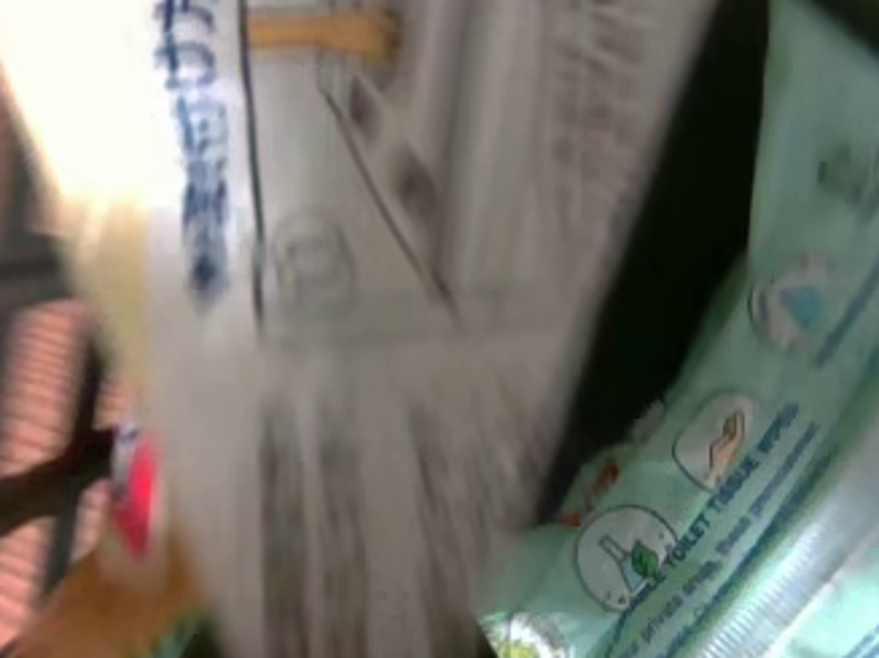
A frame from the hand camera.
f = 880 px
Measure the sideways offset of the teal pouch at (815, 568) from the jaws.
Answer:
56 mm right
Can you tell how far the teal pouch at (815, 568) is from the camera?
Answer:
97 mm
